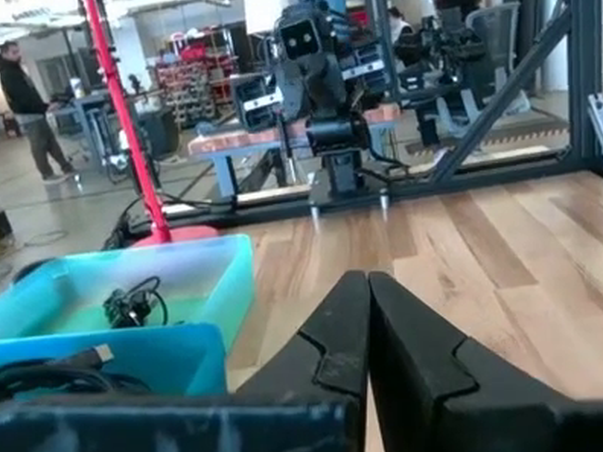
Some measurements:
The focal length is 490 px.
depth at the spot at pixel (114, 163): 5678 mm.
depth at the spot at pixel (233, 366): 444 mm.
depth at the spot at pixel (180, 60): 4911 mm.
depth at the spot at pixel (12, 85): 4951 mm.
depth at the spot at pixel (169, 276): 579 mm.
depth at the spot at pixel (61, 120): 5463 mm.
